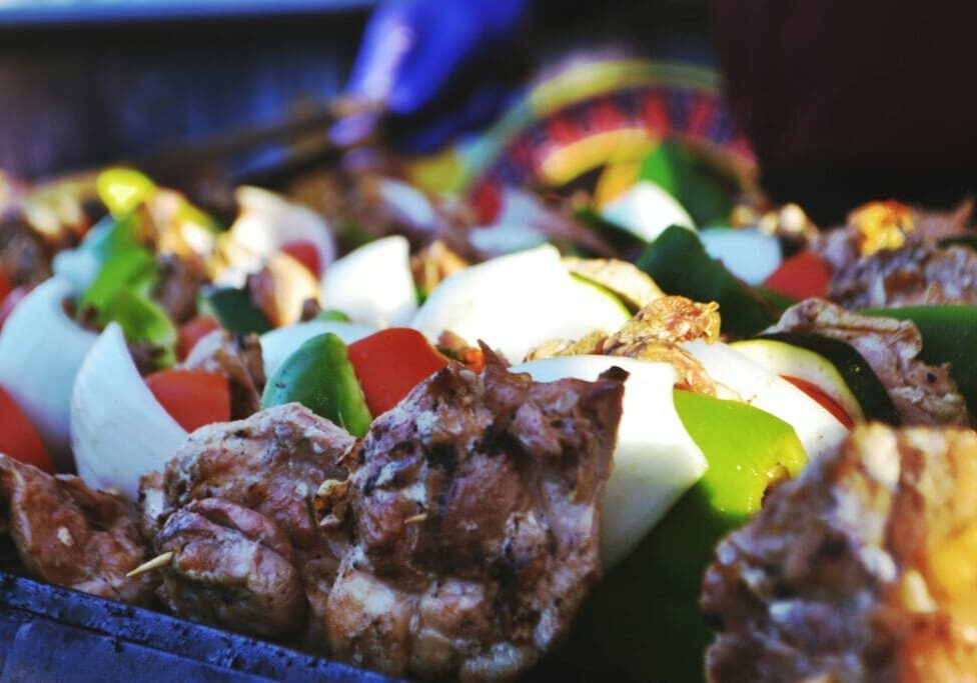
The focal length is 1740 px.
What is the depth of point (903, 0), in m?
0.81
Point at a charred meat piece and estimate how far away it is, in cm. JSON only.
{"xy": [258, 485], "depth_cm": 43.7}
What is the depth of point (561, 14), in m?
1.38
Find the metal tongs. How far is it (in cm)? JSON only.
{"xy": [263, 151], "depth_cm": 124.6}
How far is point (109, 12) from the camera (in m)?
1.50
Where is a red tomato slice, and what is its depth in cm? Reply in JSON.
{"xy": [392, 365], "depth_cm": 47.4}
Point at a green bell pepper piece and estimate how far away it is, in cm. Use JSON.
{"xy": [704, 281], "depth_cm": 52.6}
